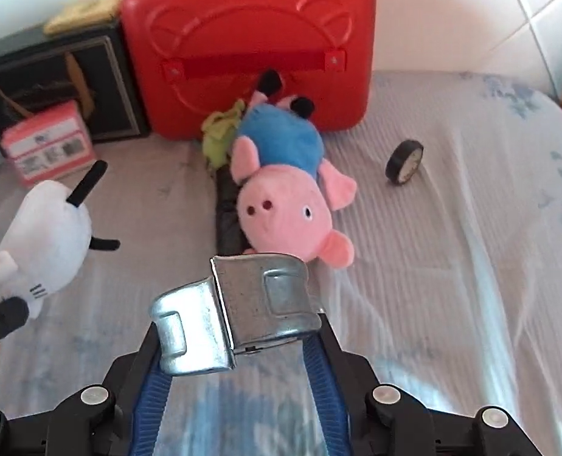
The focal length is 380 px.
Prompt: From where this photo was taken, how far away is the surface at column 121, row 226?
Response: Roughly 0.409 m.

Prompt: What's the z-distance of the surface at column 82, row 146 from the camera?
Response: Roughly 0.449 m.

Prompt: Compute the depth of the surface at column 180, row 180 in camera coordinates.
Response: The surface at column 180, row 180 sits about 0.451 m away.

Prompt: The surface at column 76, row 93 and the surface at column 242, row 279: which is further from the camera?
Response: It would be the surface at column 76, row 93.

Prompt: Could you estimate how far the surface at column 160, row 223 is from the camera?
Response: 0.412 m from the camera.

Prompt: how far away is the surface at column 525, row 443 from the camera in this shot
Response: It's about 0.056 m away.

